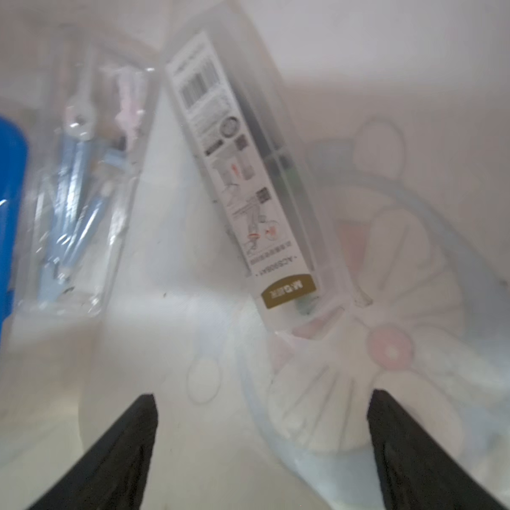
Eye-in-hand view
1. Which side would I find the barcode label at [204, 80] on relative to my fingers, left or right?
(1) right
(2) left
2
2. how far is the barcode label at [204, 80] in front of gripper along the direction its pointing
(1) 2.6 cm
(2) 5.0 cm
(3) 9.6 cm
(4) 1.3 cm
3
